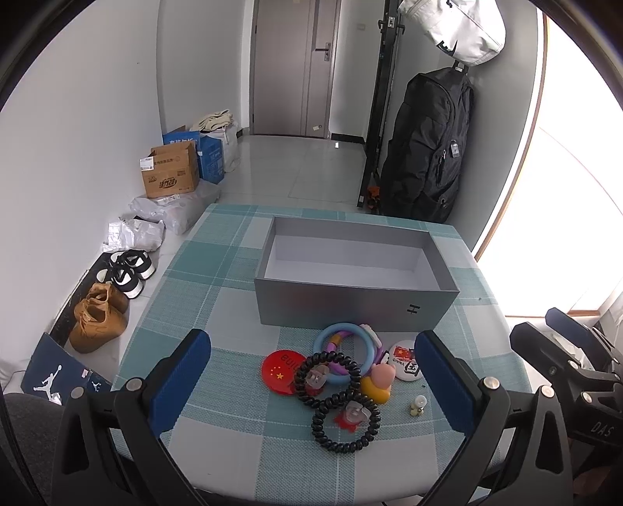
**In this photo, does the white badge seen at (405, 360) lie less than 0.4 m from the point the shot was taken from?**
Yes.

**I want to know how far the checked tablecloth seen at (218, 311) is from the camera. In metres, please.**
0.228 m.

**Depth reading at the tiny figurine seen at (419, 405) in metres?**
0.160 m.

**Distance of the pink pig toy seen at (380, 383) from the lens in metres?**
0.165 m.

**Tell me if pixel (219, 102) is farther away than the red badge seen at (278, 368).**
Yes.

**From this vantage point, how far off is the grey box seen at (351, 308) in metres?**
0.201 m.

